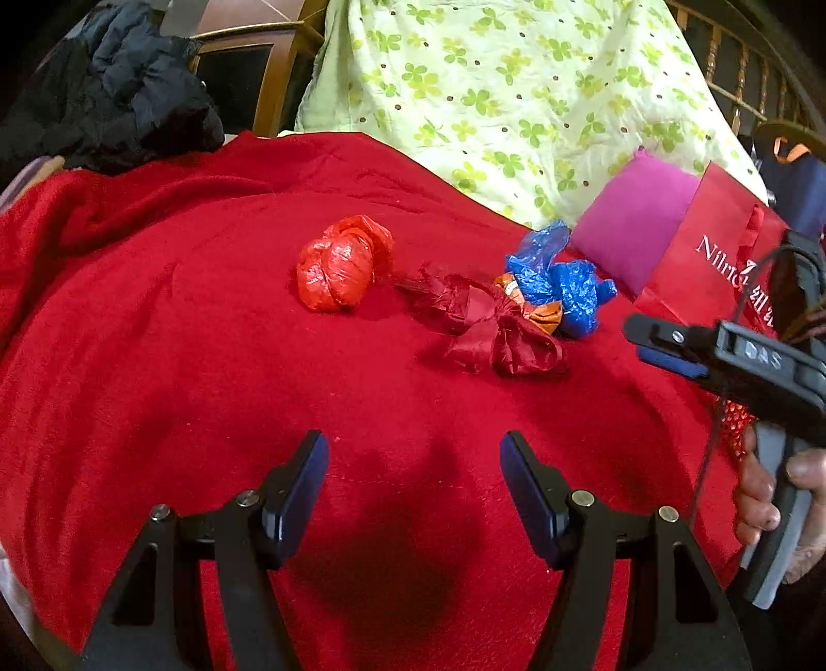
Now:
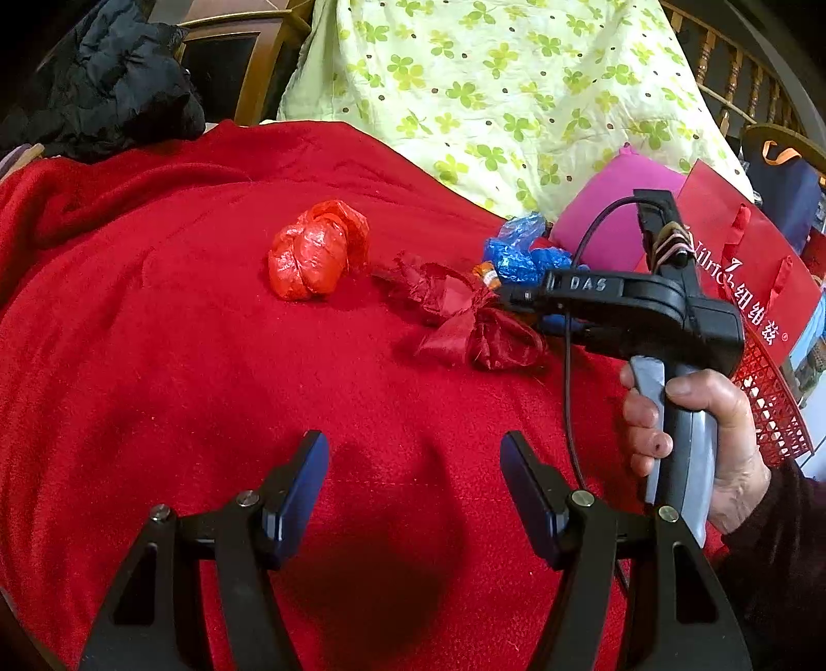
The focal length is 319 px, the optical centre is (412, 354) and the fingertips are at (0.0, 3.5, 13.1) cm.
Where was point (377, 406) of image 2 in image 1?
[403, 411]
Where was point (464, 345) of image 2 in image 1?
[490, 349]
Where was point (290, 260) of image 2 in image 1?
[319, 274]
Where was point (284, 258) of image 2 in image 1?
[313, 272]
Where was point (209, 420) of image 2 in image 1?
[244, 425]
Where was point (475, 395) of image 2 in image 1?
[498, 399]
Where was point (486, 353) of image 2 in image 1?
[509, 358]
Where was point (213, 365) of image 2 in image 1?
[247, 373]
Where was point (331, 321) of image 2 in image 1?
[359, 330]
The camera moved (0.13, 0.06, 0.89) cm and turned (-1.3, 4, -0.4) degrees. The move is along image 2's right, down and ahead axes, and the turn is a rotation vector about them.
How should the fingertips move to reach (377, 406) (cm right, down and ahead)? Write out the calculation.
In image 1: (403, 411)
Lens distortion: small
Without the rotation = (403, 411) rotated by (1.3, -4, 0.4) degrees = (380, 404)
Parallax in x = 380 − 377 = 3 px, too small to triangulate
Estimated depth ≈ 15.7 cm
Right of the camera = (x − centre x) × depth ÷ focal length = (377 − 412) × 15.7 ÷ 319 = -1.7 cm
Down from the camera = (y − centre y) × depth ÷ focal length = (406 − 354) × 15.7 ÷ 319 = 2.6 cm
Offset = (right, down, depth) − fingertips = (-1.7, 2.6, 15.7) − (0.0, 3.5, 13.1) = (-1.7, -0.9, 2.6) cm
Would the fingertips close on that exact spot? no
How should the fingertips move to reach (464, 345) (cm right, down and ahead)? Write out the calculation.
In image 1: (490, 349)
Lens distortion: small
Without the rotation = (490, 349) rotated by (1.3, -4, 0.4) degrees = (467, 342)
Parallax in x = 467 − 464 = 3 px, too small to triangulate
Estimated depth ≈ 17.5 cm
Right of the camera = (x − centre x) × depth ÷ focal length = (464 − 412) × 17.5 ÷ 319 = 2.9 cm
Down from the camera = (y − centre y) × depth ÷ focal length = (345 − 354) × 17.5 ÷ 319 = -0.5 cm
Offset = (right, down, depth) − fingertips = (2.9, -0.5, 17.5) − (0.0, 3.5, 13.1) = (2.9, -4.0, 4.4) cm
Would the fingertips close on that exact spot? no
